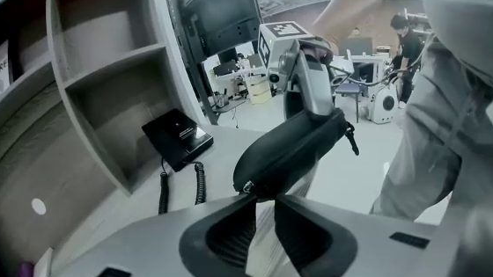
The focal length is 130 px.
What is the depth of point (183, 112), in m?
0.37
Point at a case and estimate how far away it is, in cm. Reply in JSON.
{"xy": [294, 153], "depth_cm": 11.1}
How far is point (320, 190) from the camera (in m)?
0.92
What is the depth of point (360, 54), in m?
1.44
